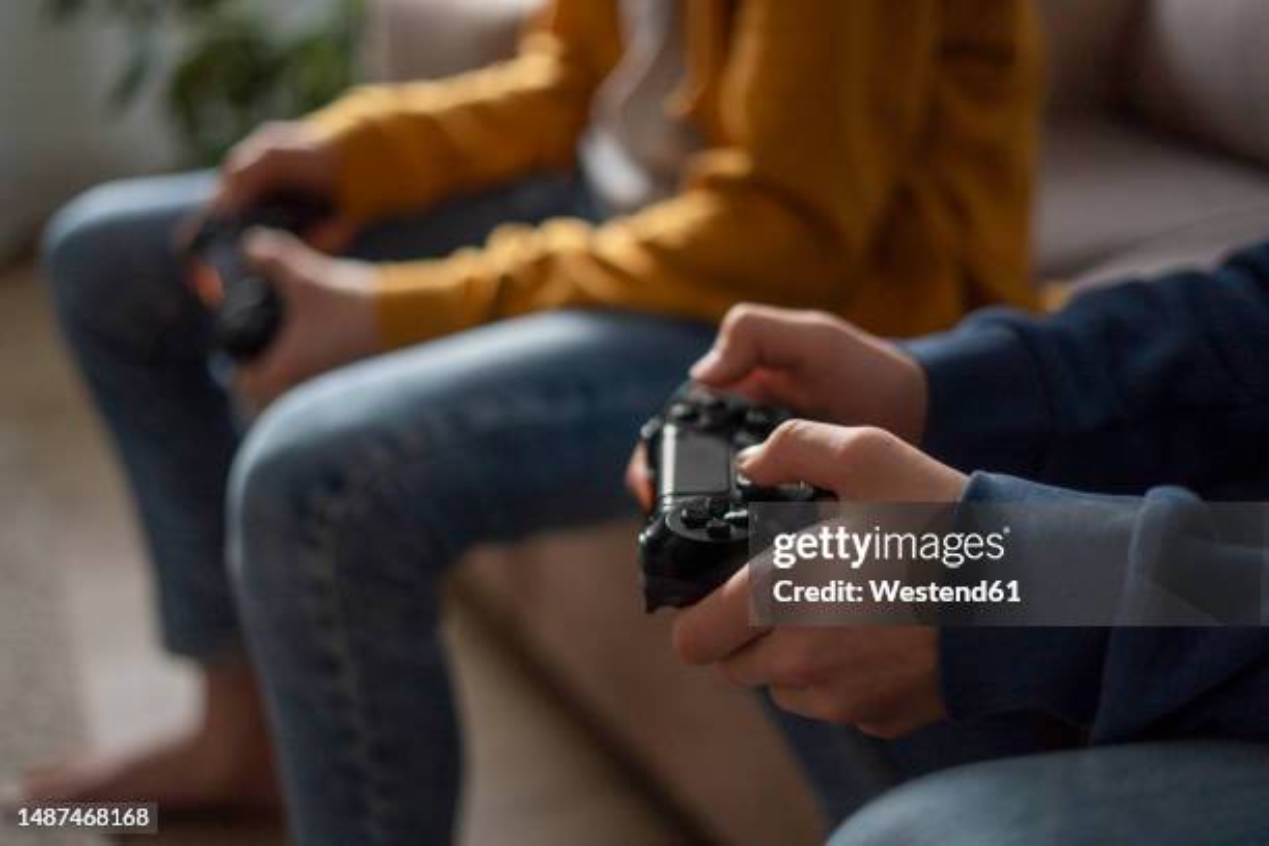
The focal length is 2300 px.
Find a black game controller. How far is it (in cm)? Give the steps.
Position in the image: (701, 494)
Edges: (677, 606), (726, 397)
Apparent span = √((726 − 677)² + (606 − 397)²) = 215 px
Physical span ≈ 10.5 cm
Distance = focal length × physical span / apparent span = 2300 × 10.5 / 215 = 112.3 cm
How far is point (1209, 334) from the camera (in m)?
1.257
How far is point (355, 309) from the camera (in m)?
1.665
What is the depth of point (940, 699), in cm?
108.1
